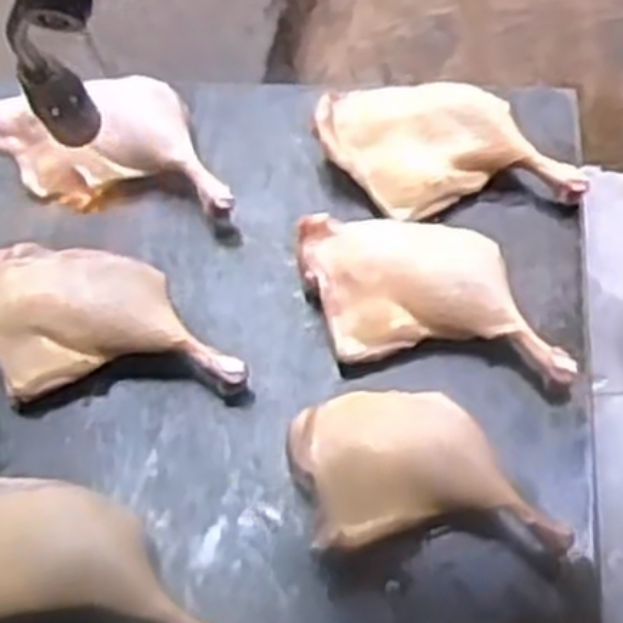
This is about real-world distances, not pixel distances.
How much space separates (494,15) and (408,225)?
1.598 ft

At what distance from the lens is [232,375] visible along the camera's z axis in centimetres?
61.5

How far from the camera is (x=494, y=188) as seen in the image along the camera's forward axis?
69.5cm

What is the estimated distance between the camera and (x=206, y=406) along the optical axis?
2.055ft

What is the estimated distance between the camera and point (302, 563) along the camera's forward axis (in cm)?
56.4

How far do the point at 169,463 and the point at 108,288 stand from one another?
0.107 m

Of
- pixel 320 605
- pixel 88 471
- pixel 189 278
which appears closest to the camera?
pixel 320 605

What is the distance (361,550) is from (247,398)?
12.2 cm

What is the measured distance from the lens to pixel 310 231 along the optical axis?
65.0 centimetres

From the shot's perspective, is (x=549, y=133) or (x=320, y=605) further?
(x=549, y=133)

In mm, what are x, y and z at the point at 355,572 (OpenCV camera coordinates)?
(23, 135, 549)

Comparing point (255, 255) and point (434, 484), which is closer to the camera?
point (434, 484)

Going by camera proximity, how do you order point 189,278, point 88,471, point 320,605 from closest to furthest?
point 320,605, point 88,471, point 189,278

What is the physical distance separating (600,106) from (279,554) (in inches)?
23.12

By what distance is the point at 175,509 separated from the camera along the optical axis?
58.4cm

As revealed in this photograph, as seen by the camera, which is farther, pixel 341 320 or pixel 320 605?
pixel 341 320

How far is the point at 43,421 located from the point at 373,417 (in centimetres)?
19.4

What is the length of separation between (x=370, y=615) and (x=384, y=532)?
4.4 cm

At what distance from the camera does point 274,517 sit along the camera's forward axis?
0.576 meters

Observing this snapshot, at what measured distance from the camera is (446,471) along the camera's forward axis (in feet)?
1.856

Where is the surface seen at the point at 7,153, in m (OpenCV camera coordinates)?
(-0.197, -0.101, 0.733)

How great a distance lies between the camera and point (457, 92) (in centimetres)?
69.8

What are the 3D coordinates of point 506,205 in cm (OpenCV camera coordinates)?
(12.4, -6.7, 68.8)
